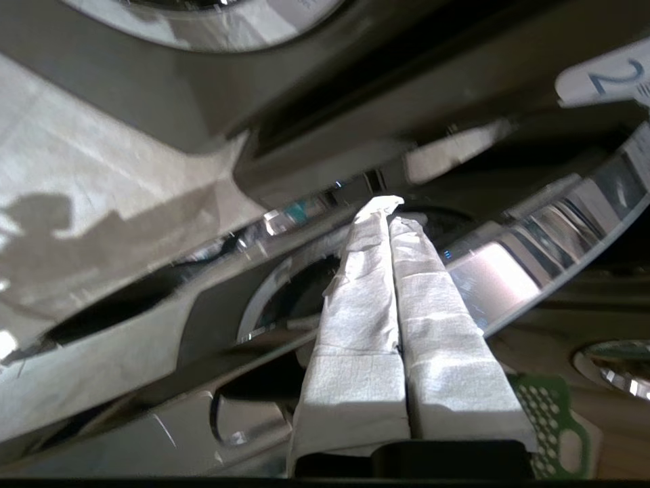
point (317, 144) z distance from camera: 0.666 m
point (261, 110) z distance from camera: 0.680 m
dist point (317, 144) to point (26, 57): 0.481 m
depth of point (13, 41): 0.676 m
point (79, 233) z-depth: 0.808 m
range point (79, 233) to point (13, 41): 0.312 m
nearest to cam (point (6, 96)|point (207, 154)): point (6, 96)
